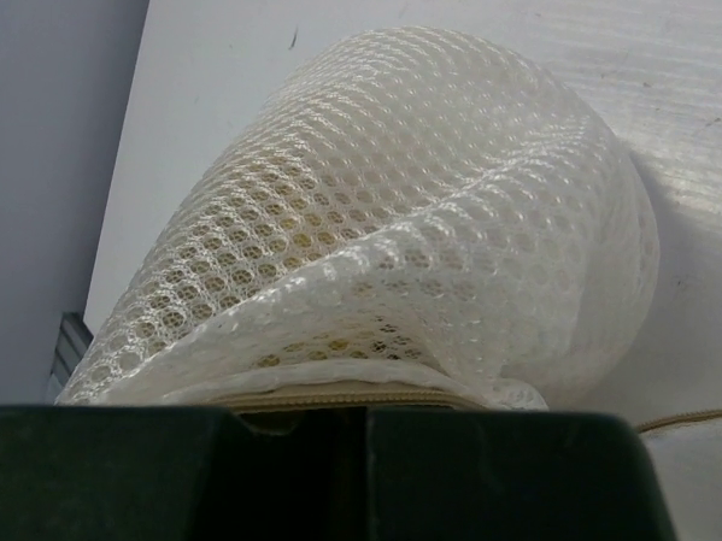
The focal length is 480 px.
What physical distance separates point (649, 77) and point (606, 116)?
0.71 inches

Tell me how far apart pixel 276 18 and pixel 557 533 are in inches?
13.28

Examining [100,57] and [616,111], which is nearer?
[616,111]

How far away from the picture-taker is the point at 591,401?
0.171 m

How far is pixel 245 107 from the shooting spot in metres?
0.324

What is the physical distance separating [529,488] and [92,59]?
0.539 m

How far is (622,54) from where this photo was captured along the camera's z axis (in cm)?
17.1

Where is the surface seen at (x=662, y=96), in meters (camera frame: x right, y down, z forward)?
(0.106, -0.061, 0.162)

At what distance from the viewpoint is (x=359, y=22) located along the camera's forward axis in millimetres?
258

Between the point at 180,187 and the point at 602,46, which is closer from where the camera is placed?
the point at 602,46

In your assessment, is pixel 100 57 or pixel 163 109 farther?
pixel 100 57

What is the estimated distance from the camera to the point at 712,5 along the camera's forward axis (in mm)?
153

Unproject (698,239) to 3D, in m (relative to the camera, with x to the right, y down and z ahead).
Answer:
(0.113, -0.010, 0.153)

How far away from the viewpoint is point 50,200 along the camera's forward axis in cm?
47.3

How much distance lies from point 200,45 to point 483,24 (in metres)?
0.247

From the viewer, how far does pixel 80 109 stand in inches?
18.06

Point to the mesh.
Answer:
(487,186)

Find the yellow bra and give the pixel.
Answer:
(300, 222)

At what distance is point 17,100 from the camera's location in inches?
16.67
